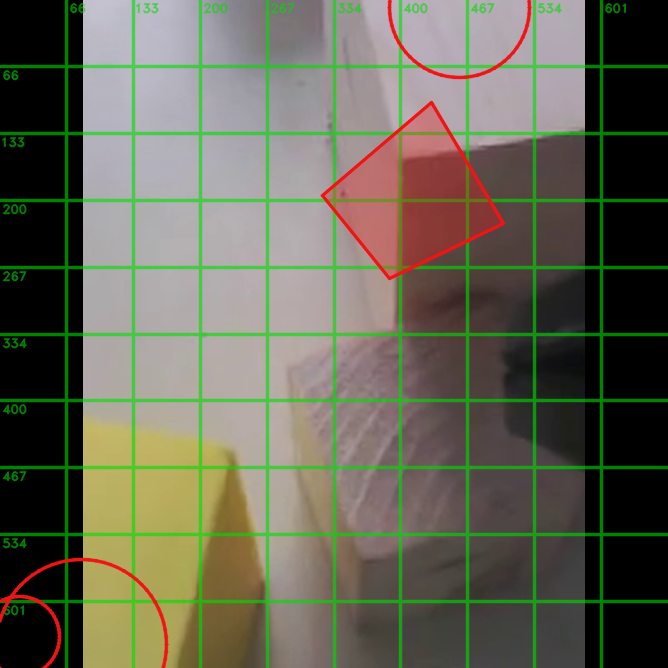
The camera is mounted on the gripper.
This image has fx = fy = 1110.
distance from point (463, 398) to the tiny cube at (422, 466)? 0.014 meters
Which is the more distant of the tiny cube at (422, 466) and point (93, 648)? The tiny cube at (422, 466)
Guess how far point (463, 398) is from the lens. 0.183 meters
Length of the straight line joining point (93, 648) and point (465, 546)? 0.062 meters
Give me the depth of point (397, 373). 0.186 meters
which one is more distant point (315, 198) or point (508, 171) Point (315, 198)
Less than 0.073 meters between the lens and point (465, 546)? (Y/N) N
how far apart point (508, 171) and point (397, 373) 0.038 meters
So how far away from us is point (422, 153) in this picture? 0.163 meters
